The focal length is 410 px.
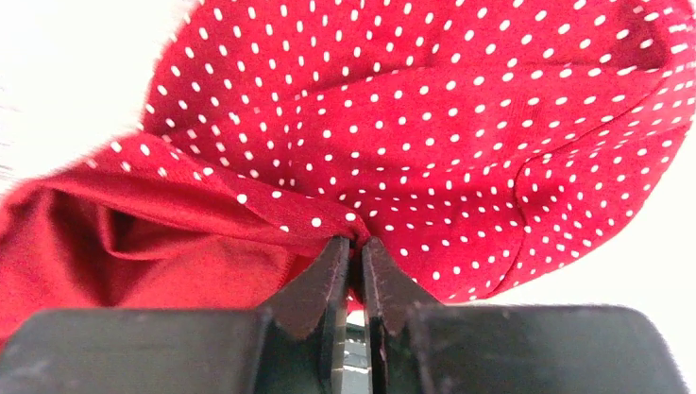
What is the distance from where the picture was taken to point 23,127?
242 mm

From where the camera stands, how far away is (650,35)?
18.3 centimetres

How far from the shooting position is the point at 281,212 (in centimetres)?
17.0

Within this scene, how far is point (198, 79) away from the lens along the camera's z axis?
0.212 metres

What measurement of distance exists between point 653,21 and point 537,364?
21.7 centimetres

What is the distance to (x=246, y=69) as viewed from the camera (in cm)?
21.4

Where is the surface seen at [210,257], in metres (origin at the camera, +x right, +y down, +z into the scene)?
(-0.080, 0.035, 0.240)

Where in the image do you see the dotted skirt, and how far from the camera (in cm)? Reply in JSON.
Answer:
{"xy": [457, 134], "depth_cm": 20.2}

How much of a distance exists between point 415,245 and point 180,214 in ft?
0.368

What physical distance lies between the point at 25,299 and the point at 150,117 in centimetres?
11.1

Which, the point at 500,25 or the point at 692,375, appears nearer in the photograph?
the point at 500,25

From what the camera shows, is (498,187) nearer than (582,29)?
No

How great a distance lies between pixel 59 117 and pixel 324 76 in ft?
0.527

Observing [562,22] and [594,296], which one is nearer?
[562,22]

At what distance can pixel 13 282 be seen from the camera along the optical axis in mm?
208

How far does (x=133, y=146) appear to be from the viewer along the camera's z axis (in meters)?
0.187

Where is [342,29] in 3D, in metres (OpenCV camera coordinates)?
(-0.003, -0.086, 0.210)

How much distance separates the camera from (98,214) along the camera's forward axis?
212mm
